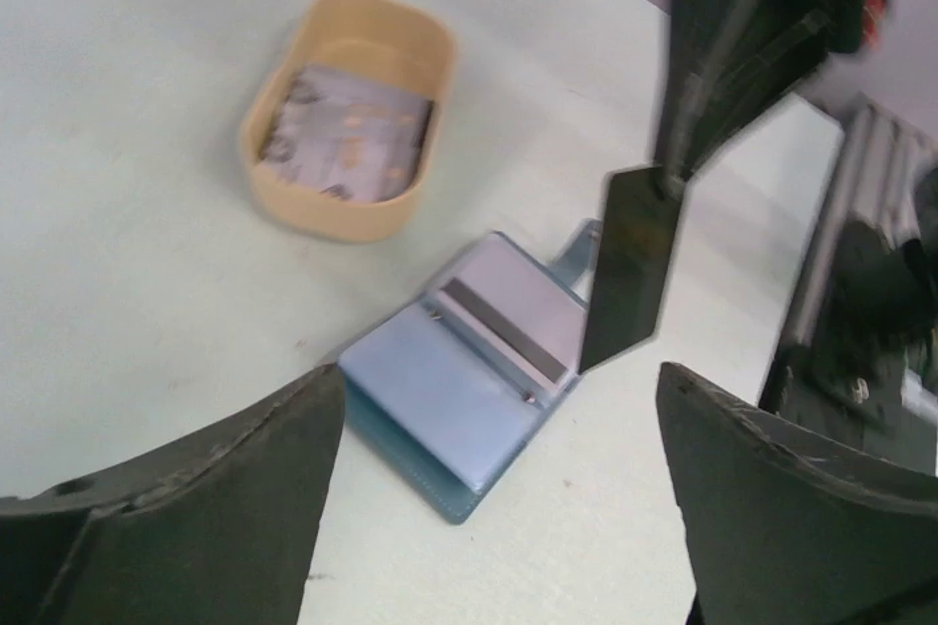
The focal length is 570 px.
Please estimate the real-world length of the credit card @ (628, 273), taking its longest visible dimension.
Roughly 77 mm.

Out of the credit card @ (628, 273) and the open card holder @ (451, 386), which one is the farther away?
The open card holder.

